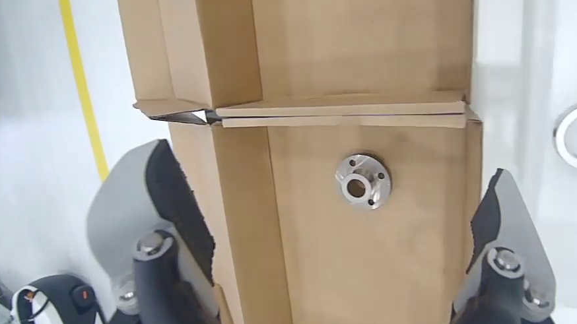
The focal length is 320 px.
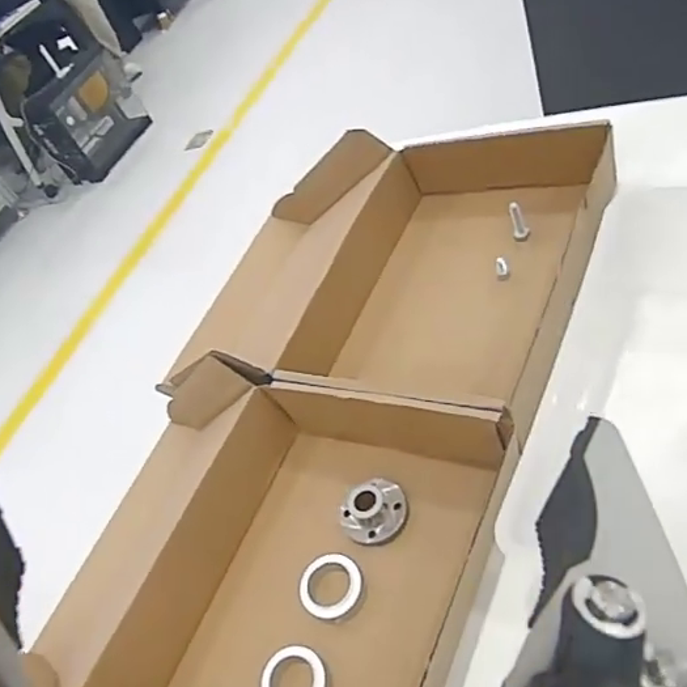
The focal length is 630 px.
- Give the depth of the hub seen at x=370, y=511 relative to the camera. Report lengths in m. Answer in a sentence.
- The picture puts the hub seen at x=370, y=511 at a depth of 0.48 metres.
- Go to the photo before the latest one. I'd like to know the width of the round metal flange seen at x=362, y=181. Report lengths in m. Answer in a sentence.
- The round metal flange seen at x=362, y=181 is approximately 0.05 metres in width.
